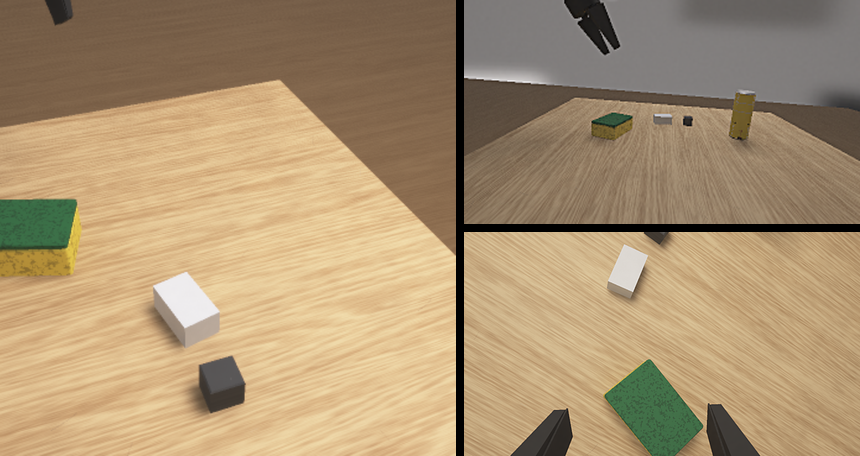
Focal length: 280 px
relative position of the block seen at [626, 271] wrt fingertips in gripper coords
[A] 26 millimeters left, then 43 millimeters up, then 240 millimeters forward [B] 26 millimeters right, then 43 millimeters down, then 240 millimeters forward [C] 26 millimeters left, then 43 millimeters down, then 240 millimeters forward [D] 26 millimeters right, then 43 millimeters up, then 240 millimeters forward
[A] 26 millimeters left, then 43 millimeters up, then 240 millimeters forward
